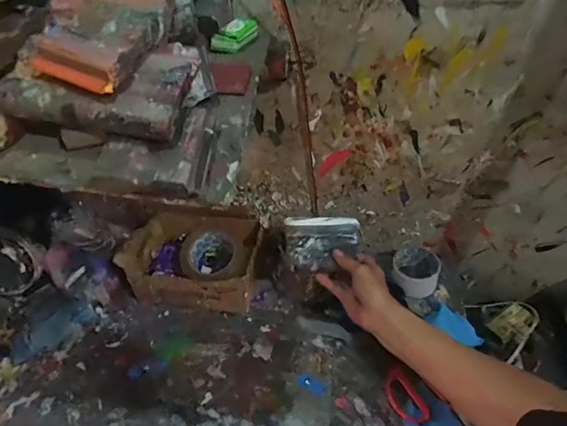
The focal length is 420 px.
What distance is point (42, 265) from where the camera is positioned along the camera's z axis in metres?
0.784

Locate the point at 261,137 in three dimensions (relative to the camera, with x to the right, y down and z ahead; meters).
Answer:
(-0.036, -0.122, 0.689)

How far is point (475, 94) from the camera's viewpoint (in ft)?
1.939

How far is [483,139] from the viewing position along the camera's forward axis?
635mm

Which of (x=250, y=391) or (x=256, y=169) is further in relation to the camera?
(x=256, y=169)

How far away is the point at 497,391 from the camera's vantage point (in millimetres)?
467

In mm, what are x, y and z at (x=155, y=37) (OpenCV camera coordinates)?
(-123, -169, 411)

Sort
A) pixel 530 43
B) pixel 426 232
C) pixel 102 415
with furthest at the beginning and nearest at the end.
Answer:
pixel 426 232
pixel 102 415
pixel 530 43

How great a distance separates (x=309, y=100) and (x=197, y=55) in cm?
20.3

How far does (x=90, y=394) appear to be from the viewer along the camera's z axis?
652mm

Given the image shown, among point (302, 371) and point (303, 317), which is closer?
point (302, 371)

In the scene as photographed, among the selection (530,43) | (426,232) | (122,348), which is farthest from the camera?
(426,232)

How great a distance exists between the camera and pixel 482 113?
60.8cm

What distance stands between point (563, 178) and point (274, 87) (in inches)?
18.91

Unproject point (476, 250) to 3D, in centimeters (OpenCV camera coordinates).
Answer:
(36.8, 7.1, 79.7)

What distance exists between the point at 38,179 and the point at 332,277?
424 millimetres

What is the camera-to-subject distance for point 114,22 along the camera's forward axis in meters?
0.395

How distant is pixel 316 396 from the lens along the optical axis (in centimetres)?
63.1

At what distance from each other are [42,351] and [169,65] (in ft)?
1.792

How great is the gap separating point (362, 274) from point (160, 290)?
349mm

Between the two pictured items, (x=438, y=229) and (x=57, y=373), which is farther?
(x=438, y=229)

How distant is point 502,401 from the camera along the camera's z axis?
461mm

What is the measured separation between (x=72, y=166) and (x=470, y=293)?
77.4 centimetres
